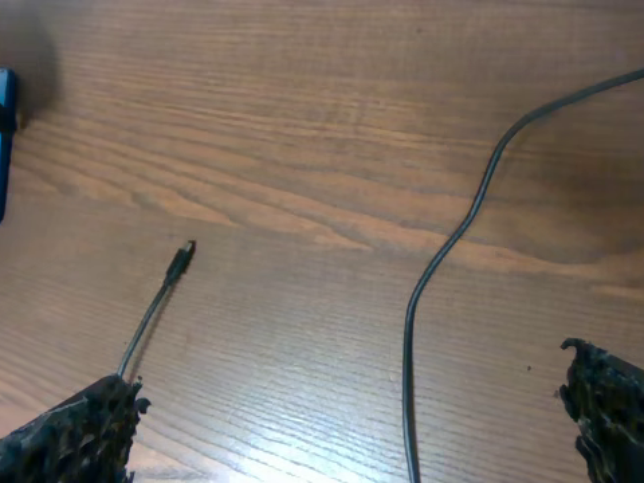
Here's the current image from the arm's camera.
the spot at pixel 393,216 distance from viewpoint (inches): 11.9
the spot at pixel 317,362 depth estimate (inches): 11.8
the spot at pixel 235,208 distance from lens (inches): 13.3
